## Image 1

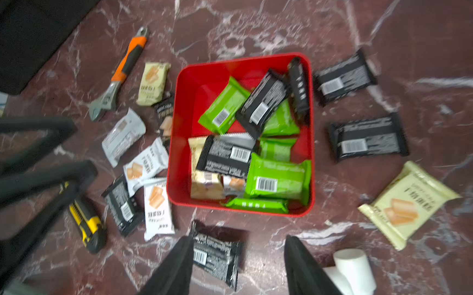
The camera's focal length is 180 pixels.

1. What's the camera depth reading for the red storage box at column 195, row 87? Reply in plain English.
Looks like 12.3 inches.
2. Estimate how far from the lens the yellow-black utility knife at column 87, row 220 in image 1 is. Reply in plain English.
Looks like 12.8 inches.
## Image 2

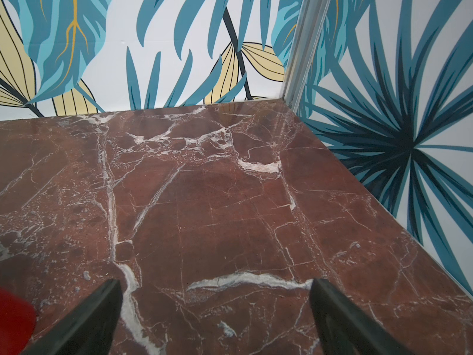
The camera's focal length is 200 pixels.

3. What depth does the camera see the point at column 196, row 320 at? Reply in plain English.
I'd estimate 6.5 inches.
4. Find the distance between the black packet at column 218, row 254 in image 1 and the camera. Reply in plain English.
That's 10.0 inches.
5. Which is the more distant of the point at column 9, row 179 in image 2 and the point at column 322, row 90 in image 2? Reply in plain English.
The point at column 322, row 90 in image 2 is more distant.
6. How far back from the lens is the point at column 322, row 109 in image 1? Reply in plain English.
It's 10.4 inches away.
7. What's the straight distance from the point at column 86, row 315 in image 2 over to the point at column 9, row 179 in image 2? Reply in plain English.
Just about 11.7 inches.
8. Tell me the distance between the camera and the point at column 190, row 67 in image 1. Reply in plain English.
10.6 inches.
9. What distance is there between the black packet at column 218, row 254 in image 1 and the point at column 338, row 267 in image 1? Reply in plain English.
Approximately 5.8 inches.
